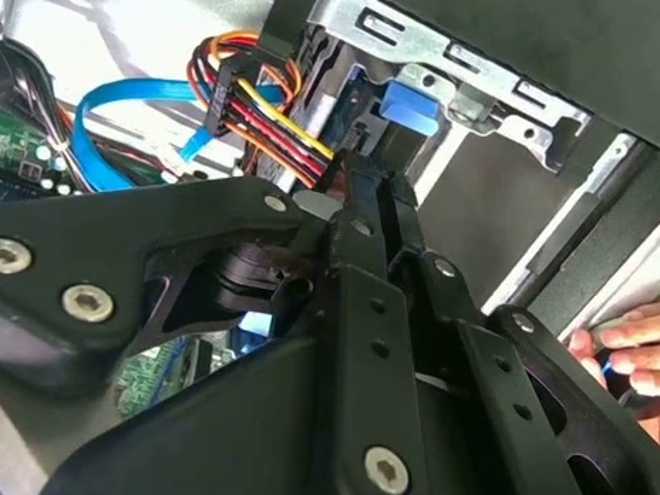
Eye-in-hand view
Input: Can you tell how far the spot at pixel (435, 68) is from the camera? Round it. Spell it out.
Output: Six inches.
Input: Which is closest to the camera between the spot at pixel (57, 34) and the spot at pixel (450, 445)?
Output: The spot at pixel (450, 445).
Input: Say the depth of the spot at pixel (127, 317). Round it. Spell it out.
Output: Three inches.
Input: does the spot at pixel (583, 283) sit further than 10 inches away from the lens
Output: No.
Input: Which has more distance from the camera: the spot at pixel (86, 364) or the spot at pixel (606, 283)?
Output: The spot at pixel (606, 283).
